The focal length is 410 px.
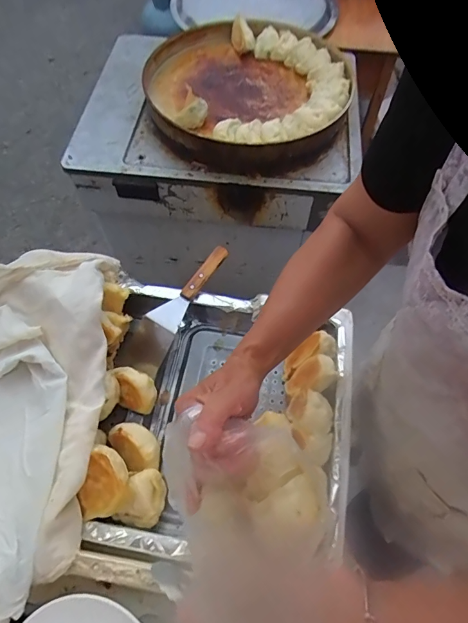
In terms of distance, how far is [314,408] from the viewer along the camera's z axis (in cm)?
59.8

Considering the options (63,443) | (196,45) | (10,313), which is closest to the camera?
(63,443)

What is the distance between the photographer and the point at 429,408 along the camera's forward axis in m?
0.384

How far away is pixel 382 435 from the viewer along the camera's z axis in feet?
2.037

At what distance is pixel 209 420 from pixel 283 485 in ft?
0.287

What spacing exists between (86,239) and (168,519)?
1.350 m

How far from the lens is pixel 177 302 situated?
0.715 metres

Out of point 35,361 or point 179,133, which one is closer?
point 35,361

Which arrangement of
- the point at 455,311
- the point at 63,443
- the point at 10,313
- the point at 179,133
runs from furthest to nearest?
1. the point at 179,133
2. the point at 10,313
3. the point at 63,443
4. the point at 455,311

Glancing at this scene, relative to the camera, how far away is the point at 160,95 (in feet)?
3.255

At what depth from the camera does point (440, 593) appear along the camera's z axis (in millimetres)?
289

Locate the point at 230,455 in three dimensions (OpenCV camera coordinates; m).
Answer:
(-0.003, 0.121, 0.347)

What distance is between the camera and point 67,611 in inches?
18.17

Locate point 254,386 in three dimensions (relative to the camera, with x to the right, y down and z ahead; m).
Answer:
(0.019, 0.070, 0.387)

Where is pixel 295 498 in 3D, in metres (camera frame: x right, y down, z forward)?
(0.052, 0.159, 0.351)

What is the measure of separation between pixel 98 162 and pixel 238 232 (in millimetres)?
413

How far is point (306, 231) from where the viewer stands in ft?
4.218

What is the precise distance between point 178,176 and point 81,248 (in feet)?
2.863

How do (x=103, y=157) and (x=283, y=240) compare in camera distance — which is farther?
(x=283, y=240)

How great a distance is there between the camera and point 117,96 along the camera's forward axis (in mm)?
1080

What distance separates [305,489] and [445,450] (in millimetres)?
150

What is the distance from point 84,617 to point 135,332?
1.360ft
